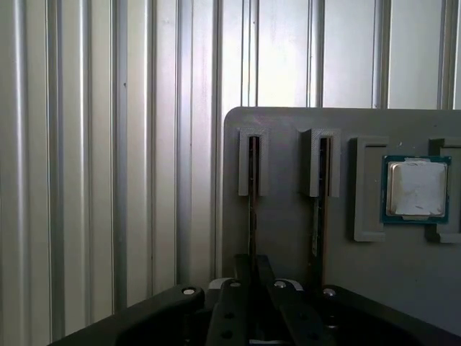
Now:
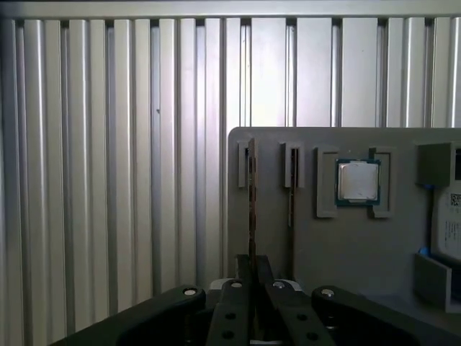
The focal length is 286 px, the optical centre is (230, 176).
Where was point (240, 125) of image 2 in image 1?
[241, 104]
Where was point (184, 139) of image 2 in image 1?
[160, 124]
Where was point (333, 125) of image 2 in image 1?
[374, 106]
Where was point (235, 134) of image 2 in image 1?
[234, 117]
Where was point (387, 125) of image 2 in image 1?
[455, 107]
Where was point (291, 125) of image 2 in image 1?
[314, 104]
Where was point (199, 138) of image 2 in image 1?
[182, 120]
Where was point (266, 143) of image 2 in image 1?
[279, 130]
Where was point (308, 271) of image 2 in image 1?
hidden
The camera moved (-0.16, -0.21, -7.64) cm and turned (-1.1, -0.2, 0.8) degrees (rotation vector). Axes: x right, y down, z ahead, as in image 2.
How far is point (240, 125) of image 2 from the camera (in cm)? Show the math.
Same point in image 1: (241, 104)
Lens distortion: small
Corrected for the turn = (241, 104) rotated by (1.1, 0.2, -0.8) degrees = (241, 98)
Parallax in y = 98 - 125 = -27 px
Pixels from centre = 98 - 176 = -78 px
Depth = (focal length * move down - pixels from centre * move ahead) / parallax = (286 * (-0.21) - (-78) * (-7.64)) / (-27) = (-60.06 - 595.92) / (-27) = -655.98 / (-27) = 24.3 cm
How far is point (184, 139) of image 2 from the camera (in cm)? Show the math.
Same point in image 1: (160, 124)
Lens distortion: small
Corrected for the turn = (160, 124) rotated by (1.1, 0.2, -0.8) degrees = (160, 119)
Parallax in x = 160 - 184 = -24 px
Pixels from centre = 160 - 230 = -70 px
Depth = (focal length * move right - pixels from centre * move ahead) / parallax = (286 * (-0.16) - (-70) * (-7.64)) / (-24) = (-45.76 - 534.8) / (-24) = -580.56 / (-24) = 24.2 cm
